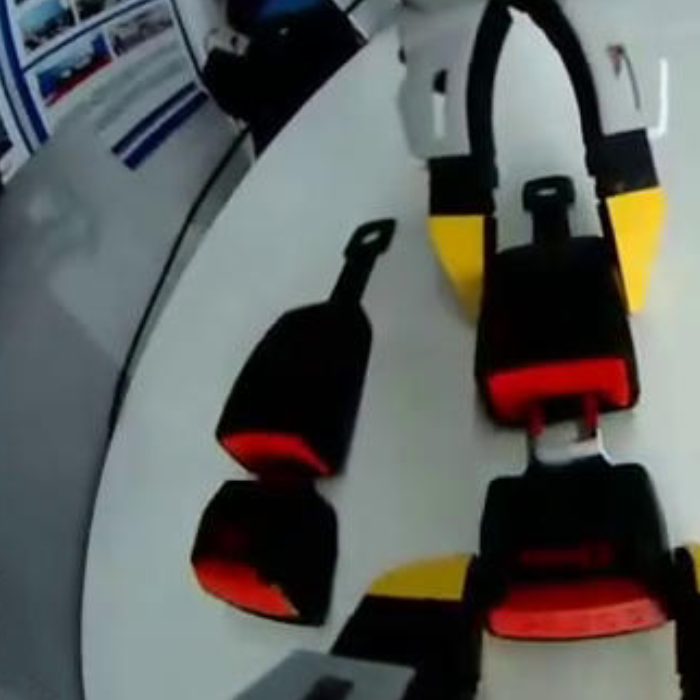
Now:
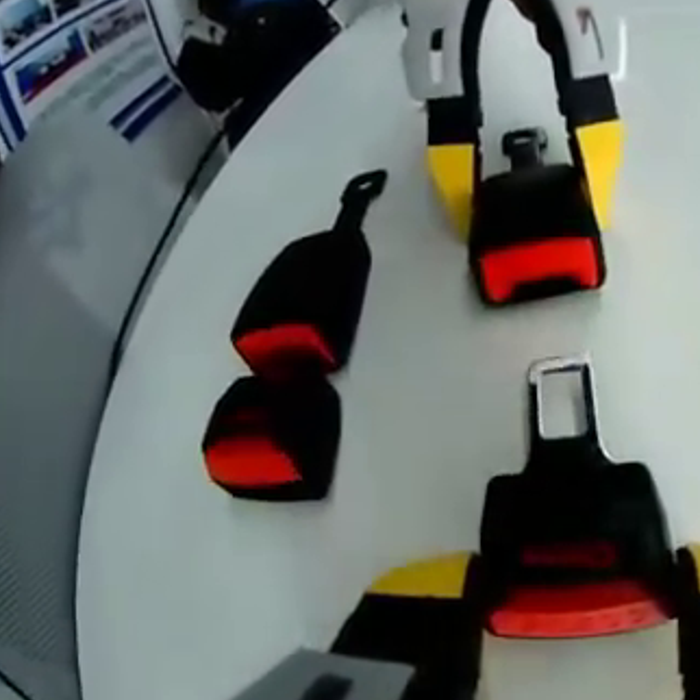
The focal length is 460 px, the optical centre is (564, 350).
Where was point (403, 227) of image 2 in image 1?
[409, 292]
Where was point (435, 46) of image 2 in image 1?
[439, 90]
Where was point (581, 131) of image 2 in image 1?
[612, 201]
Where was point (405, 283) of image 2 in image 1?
[410, 369]
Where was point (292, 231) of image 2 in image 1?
[291, 293]
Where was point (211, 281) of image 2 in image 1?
[209, 336]
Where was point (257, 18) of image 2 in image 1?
[280, 29]
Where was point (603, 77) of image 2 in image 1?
[639, 132]
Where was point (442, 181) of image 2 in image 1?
[447, 259]
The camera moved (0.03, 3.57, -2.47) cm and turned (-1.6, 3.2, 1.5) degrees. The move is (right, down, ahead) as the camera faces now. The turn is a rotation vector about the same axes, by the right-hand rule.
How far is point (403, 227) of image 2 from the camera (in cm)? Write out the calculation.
Same point in image 1: (409, 292)
Lens distortion: too large to triangulate
Depth by eye ≈ 23.0 cm
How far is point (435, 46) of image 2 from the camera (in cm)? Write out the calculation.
Same point in image 1: (439, 90)
Lens distortion: too large to triangulate
Depth by eye ≈ 16.2 cm
